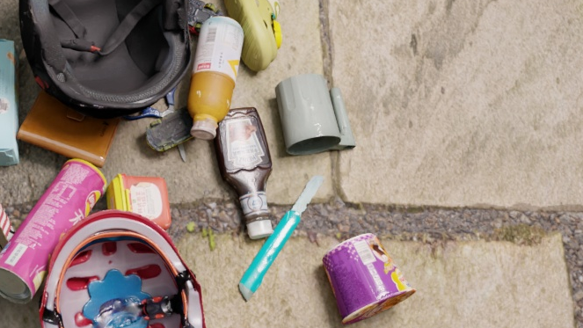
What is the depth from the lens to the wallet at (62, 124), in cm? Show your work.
Edge pixels: (27, 114), (110, 144)
Real span parallel to the image plane ≈ 13.1 cm
Span in pixels = √((110 − 27)² + (144 − 114)²) = 88 px
Focal length ≈ 810 px
Distance = focal length × real span / span in pixels = 810 × 13.1 / 88 = 120.6 cm
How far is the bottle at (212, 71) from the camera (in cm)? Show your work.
Edge pixels: (225, 16), (202, 139)
Real span parallel to the image plane ≈ 18.6 cm
Span in pixels = √((225 − 202)² + (139 − 16)²) = 125 px
Distance = focal length × real span / span in pixels = 810 × 18.6 / 125 = 120.5 cm
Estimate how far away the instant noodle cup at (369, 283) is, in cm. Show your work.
Edge pixels: (346, 240), (381, 312)
Real span parallel to the image plane ≈ 11.3 cm
Span in pixels = √((381 − 346)² + (312 − 240)²) = 80 px
Distance = focal length × real span / span in pixels = 810 × 11.3 / 80 = 114.4 cm
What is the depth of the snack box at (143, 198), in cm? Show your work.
Edge pixels: (106, 191), (170, 215)
Real span parallel to the image plane ≈ 9.8 cm
Span in pixels = √((170 − 106)² + (215 − 191)²) = 68 px
Distance = focal length × real span / span in pixels = 810 × 9.8 / 68 = 116.7 cm
